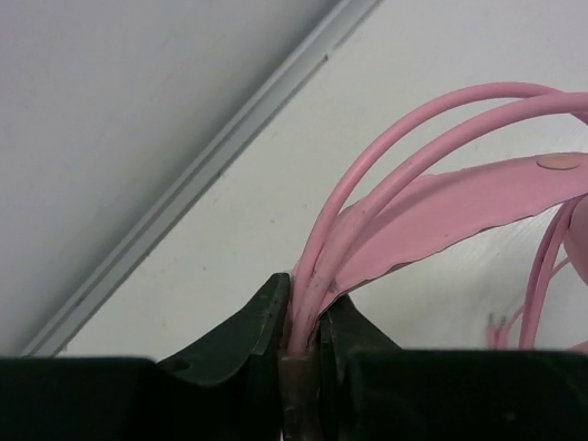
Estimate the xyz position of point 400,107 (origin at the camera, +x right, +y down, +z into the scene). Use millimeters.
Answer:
(126, -135, 516)

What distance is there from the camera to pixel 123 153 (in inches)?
21.18

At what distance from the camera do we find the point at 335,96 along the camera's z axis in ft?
1.79

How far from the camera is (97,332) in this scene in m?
0.59

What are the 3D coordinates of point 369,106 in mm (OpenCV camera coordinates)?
(91, -139, 530)

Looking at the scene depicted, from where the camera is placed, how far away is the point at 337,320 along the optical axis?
9.9 centimetres

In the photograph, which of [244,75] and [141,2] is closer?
[141,2]

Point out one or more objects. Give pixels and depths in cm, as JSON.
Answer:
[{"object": "thin headband", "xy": [463, 202], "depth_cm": 11.6}]

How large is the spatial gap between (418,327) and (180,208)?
0.34m

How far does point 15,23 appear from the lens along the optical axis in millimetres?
374

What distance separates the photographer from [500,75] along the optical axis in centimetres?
48.5

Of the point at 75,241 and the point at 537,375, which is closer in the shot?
the point at 537,375

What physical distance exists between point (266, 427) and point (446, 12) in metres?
0.56

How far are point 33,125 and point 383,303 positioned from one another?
40.2cm

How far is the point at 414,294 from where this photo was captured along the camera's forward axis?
466 millimetres

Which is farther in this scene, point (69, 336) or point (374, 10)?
point (69, 336)

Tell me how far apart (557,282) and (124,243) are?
21.41 inches

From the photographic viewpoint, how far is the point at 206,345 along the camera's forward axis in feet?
0.28
